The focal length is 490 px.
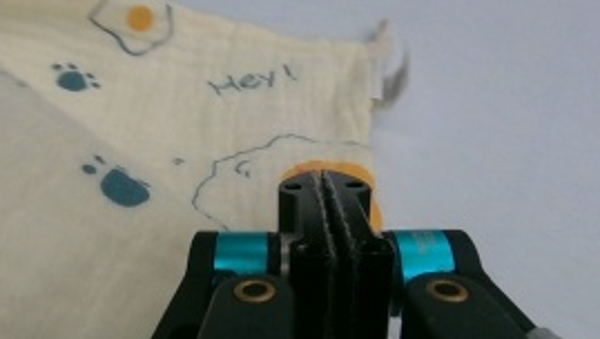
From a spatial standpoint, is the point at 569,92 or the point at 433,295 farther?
the point at 569,92

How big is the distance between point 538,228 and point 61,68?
7.14 inches

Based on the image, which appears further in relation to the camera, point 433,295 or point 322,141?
point 322,141

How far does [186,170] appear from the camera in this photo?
15.8 centimetres

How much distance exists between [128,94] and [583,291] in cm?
16.9

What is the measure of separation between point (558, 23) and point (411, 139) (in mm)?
128

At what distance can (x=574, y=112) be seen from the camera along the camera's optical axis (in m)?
0.214

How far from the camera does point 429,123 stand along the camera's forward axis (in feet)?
0.641

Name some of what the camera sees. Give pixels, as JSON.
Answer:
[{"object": "cloth", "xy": [21, 152]}]

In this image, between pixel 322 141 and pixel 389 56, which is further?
pixel 389 56

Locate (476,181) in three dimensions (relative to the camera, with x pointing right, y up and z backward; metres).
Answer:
(0.064, -0.005, -0.180)

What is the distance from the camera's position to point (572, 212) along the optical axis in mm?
178

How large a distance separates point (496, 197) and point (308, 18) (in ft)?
0.373

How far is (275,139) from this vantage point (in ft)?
0.553

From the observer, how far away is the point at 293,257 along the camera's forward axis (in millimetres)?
81

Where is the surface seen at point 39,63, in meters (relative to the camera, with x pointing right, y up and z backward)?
(-0.097, 0.039, -0.176)

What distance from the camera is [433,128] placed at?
194 millimetres

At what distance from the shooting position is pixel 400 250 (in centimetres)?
8.2
